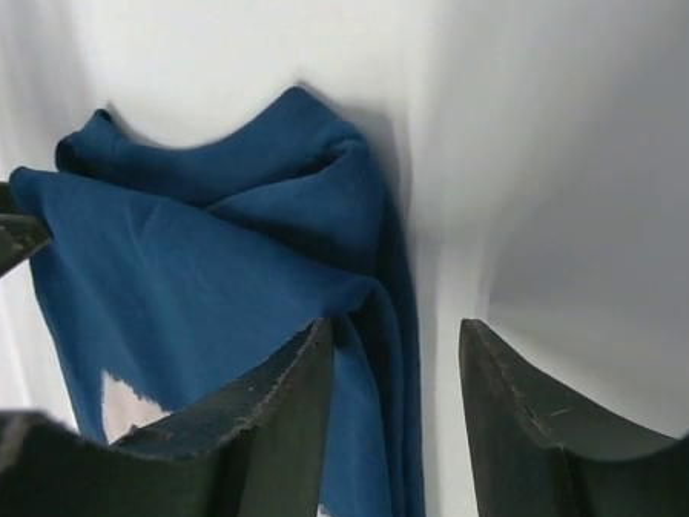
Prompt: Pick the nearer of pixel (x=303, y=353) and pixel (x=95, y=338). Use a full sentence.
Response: The nearer to the camera, of pixel (x=303, y=353) and pixel (x=95, y=338), is pixel (x=303, y=353).

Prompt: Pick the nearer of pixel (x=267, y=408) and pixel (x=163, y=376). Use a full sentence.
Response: The nearer to the camera, of pixel (x=267, y=408) and pixel (x=163, y=376), is pixel (x=267, y=408).

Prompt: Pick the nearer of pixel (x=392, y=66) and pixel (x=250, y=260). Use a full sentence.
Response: The nearer to the camera, of pixel (x=392, y=66) and pixel (x=250, y=260), is pixel (x=392, y=66).

